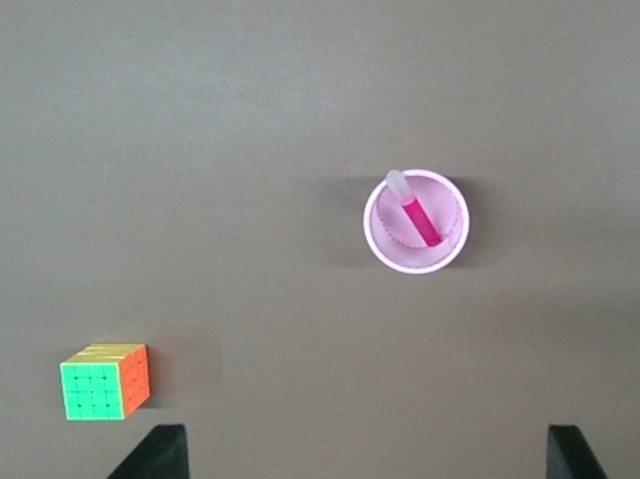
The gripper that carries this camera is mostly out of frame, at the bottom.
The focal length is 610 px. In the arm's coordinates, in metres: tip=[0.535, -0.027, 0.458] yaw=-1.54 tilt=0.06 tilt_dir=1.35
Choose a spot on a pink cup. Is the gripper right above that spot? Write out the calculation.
Pink cup: pixel (411, 250)
Spot straight below the gripper: (421, 275)
Error right in the picture ≈ -0.014 m
Error up in the picture ≈ 0.014 m
Picture right, in the arm's axes = (cos(yaw), sin(yaw)) = (cos(-1.54), sin(-1.54)) = (0.031, -1.000)
Picture up, in the arm's axes = (-sin(yaw), cos(yaw)) = (1.000, 0.031)
Move = error right × picture right + error up × picture up = -0.014 × (0.031, -1.000) + 0.014 × (1.000, 0.031) = (0.014, 0.014) m
Target = tip + move = (0.535, -0.027) + (0.014, 0.014) = (0.549, -0.013) m
Length of the move = √(0.014² + 0.014²) = 0.01980 m
Lined up (within 0.02 m)? 0.01980 < 0.02, so yes
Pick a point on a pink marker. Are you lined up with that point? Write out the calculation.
Pink marker: pixel (397, 184)
Spot straight below the gripper: (421, 275)
Error right in the picture ≈ -0.020 m
Error up in the picture ≈ 0.079 m
Picture right, in the arm's axes = (cos(yaw), sin(yaw)) = (cos(-1.54), sin(-1.54)) = (0.031, -1.000)
Picture up, in the arm's axes = (-sin(yaw), cos(yaw)) = (1.000, 0.031)
Move = error right × picture right + error up × picture up = -0.020 × (0.031, -1.000) + 0.079 × (1.000, 0.031) = (0.078, 0.022) m
Target = tip + move = (0.535, -0.027) + (0.078, 0.022) = (0.613, -0.005) m
Length of the move = √(0.078² + 0.022²) = 0.081 m
Lined up (within 0.02 m)? 0.081 ≥ 0.02, so no
